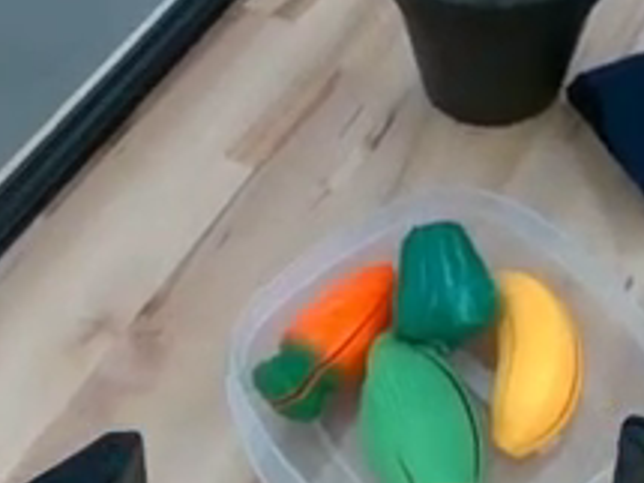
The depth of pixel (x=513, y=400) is 0.418 m.
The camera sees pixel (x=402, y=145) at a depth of 0.561 m.
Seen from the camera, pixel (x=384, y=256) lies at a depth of 0.477 m.
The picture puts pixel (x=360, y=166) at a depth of 0.555 m.
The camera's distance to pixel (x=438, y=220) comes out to 0.497 m.
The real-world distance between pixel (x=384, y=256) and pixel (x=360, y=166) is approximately 0.092 m.
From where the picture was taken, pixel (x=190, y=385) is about 0.476 m away.
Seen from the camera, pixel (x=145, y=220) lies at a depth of 0.546 m.
